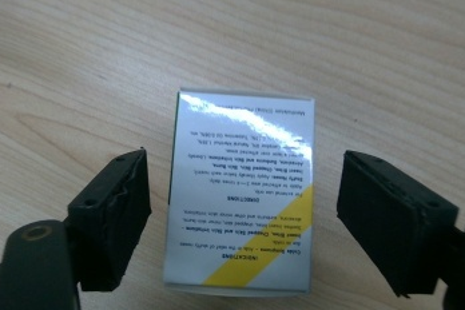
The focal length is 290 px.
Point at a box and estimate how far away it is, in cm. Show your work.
Pixel: (241, 213)
Endpoints: (169, 189), (313, 199)
Size in pixels = √((313 - 169)² + (199 - 189)²) = 144 px
Actual size ≈ 4.5 cm
Distance = focal length × actual size / size in pixels = 290 × 4.5 / 144 = 9.1 cm
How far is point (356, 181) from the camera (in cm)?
8.8
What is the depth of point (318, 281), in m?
0.13
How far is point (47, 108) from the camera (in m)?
0.14
